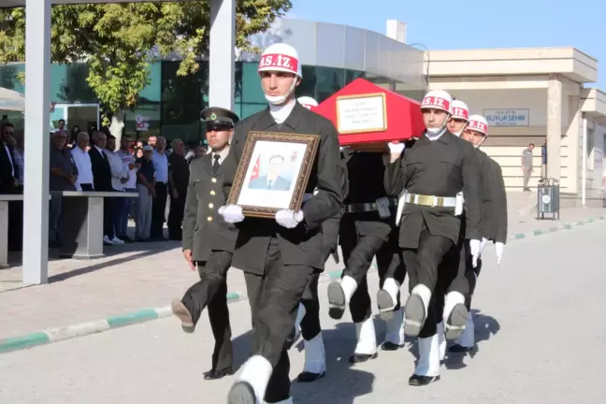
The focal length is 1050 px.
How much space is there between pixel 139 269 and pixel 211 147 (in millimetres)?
7672

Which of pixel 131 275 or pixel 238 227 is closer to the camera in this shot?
pixel 238 227

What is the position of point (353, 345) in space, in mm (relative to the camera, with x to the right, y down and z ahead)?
(465, 1309, 9609)

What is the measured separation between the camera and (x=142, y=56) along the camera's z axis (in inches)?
1201

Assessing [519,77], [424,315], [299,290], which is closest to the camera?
[299,290]

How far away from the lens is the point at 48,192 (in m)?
13.0

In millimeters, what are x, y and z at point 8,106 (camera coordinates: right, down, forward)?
(-5040, -1643, 18062)

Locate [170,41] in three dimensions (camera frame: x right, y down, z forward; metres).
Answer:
(-3.91, -4.74, 31.14)

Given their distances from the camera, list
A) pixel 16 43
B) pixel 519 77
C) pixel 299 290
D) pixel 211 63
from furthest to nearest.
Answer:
pixel 519 77
pixel 16 43
pixel 211 63
pixel 299 290

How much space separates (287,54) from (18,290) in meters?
7.68

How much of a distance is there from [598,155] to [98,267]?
149 feet

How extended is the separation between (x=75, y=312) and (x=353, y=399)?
4.61 meters

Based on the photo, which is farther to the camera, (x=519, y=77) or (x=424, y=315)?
(x=519, y=77)

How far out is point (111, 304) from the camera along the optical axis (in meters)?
11.7

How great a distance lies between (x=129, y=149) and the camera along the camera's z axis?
21797 mm

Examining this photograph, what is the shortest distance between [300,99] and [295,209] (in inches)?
131

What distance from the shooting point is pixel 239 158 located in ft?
19.8

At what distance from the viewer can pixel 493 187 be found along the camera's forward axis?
9453 millimetres

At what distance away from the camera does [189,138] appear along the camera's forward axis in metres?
34.0

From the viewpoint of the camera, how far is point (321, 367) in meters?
8.04

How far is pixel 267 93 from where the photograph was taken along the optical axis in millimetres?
6023

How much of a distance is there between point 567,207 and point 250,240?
42.1 m

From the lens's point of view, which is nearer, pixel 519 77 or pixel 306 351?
pixel 306 351
